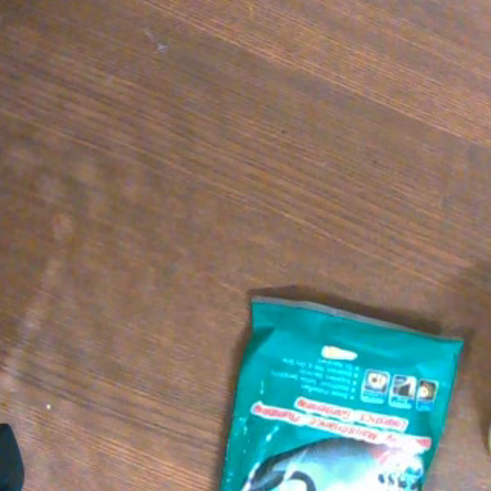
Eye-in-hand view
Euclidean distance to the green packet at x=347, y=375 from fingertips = 22.4 centimeters
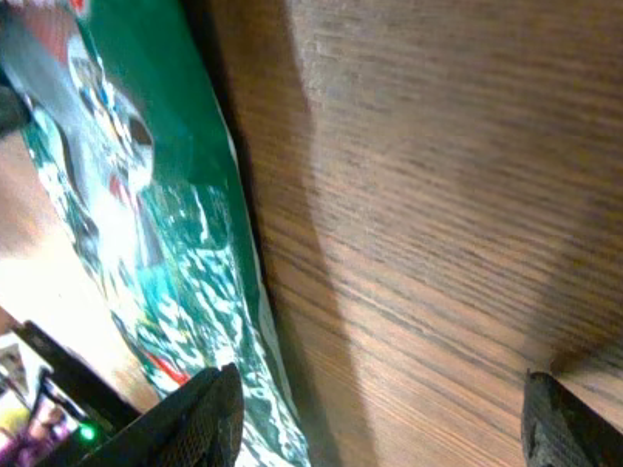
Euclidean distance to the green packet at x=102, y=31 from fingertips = 9.2 centimeters
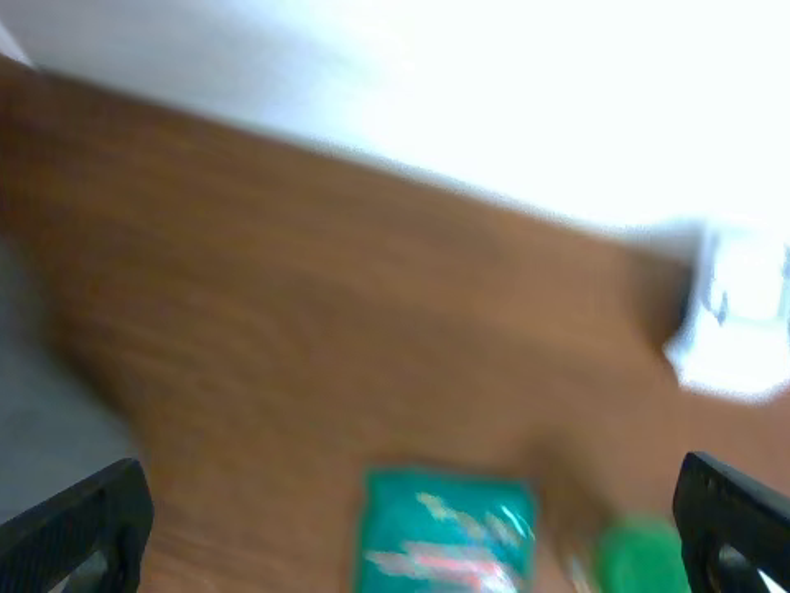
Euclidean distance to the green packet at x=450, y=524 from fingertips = 36.2 centimeters
